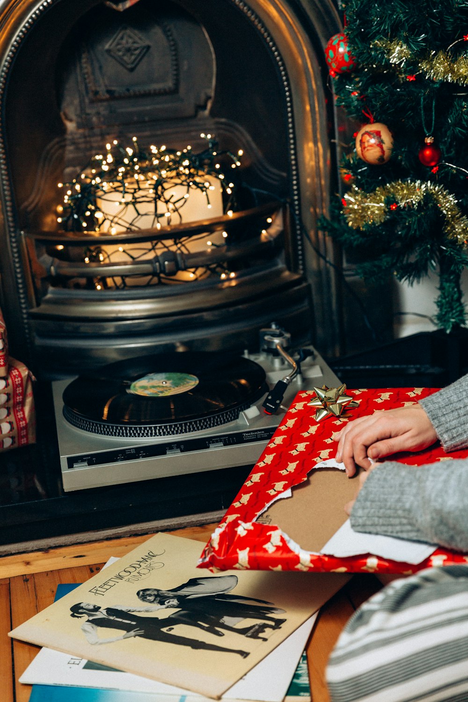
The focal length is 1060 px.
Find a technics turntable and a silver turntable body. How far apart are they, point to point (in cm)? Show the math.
Technics turntable: pixel (179, 411), depth ≈ 154.9 cm
Silver turntable body: pixel (186, 447), depth ≈ 152.7 cm
Offset across the image ≈ 5.2 cm
Depth offset = 154.9 - 152.7 = 2.2 cm
Distance = sqrt(offset across the image^2 + depth offset^2) = sqrt(5.2^2 + 2.2^2) = 5.6 cm
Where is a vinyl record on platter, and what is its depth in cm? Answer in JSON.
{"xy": [164, 394], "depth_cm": 161.3}
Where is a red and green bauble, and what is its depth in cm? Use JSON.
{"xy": [339, 54], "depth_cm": 172.6}
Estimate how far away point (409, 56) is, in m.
1.618
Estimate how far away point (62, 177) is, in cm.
204.6
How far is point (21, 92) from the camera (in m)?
1.954
